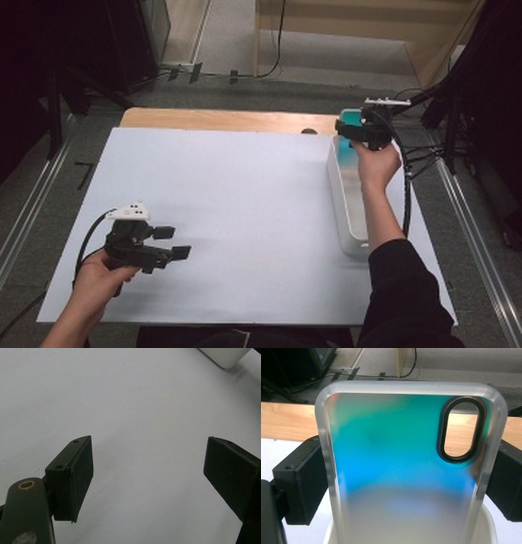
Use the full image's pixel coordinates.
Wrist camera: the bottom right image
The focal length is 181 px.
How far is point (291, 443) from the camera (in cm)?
27.9
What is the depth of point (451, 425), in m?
0.30
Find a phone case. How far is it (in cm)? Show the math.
Position in the image: (403, 463)
Edges: (326, 464), (493, 464)
Span in the image = 493 - 326 = 167 px
Physical span ≈ 7.8 cm
Depth = focal length · physical span / span in the image = 181 · 7.8 / 167 = 8.5 cm
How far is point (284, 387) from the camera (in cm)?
137.8
